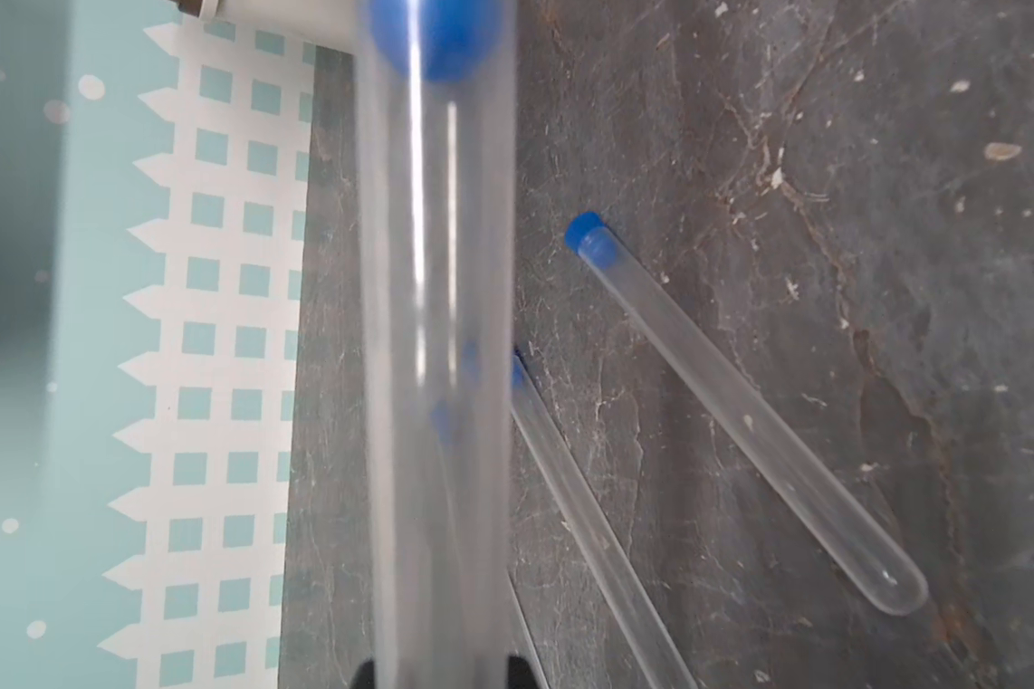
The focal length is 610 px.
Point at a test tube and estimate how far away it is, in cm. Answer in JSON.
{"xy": [869, 555], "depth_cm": 16.0}
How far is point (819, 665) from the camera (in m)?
0.169
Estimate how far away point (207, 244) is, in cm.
61.2
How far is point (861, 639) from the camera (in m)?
0.161
